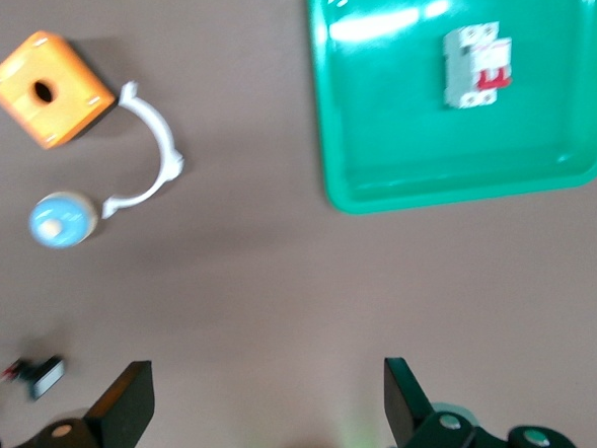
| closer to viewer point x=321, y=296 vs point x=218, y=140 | point x=218, y=140 |
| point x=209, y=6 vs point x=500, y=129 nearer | point x=209, y=6 |
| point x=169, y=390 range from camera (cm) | 56.1 |
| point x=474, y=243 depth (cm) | 51.3 |
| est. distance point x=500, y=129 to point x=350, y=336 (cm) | 32.8 |
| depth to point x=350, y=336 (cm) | 55.0 |
